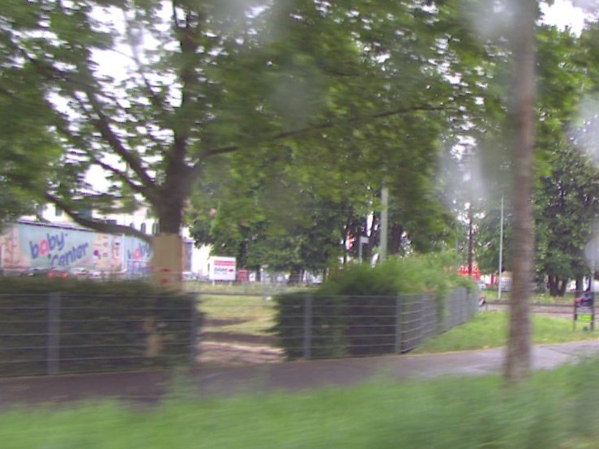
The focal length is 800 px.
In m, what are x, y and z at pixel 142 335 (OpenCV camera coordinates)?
(-2.71, 1.85, 14.07)

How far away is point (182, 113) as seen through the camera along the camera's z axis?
42.5 ft

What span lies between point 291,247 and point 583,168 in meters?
25.6

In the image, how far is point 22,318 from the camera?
508 inches

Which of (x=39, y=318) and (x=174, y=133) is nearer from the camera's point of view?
(x=39, y=318)

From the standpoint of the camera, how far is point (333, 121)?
655 inches

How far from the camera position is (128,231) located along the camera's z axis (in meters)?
17.0

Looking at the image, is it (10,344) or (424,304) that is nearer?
(10,344)

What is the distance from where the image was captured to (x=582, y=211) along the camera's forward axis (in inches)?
2514

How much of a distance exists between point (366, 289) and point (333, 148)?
3407 mm

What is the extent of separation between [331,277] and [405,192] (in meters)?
3.87

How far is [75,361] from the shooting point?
43.9 ft

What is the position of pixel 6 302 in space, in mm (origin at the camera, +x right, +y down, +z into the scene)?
(-4517, 1179, 12739)

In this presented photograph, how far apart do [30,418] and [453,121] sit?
10773mm

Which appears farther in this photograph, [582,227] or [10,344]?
[582,227]

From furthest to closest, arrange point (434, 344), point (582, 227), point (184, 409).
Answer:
point (582, 227), point (434, 344), point (184, 409)

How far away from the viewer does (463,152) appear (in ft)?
51.4

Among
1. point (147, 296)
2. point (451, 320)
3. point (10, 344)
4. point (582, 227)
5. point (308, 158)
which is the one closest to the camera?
point (10, 344)

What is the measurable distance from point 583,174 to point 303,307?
2009 inches

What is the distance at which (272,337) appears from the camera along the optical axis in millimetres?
16679

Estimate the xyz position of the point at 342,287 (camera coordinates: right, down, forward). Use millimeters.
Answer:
(976, 1346, 17799)

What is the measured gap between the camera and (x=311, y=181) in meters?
22.0

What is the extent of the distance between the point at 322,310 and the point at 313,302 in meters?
0.27
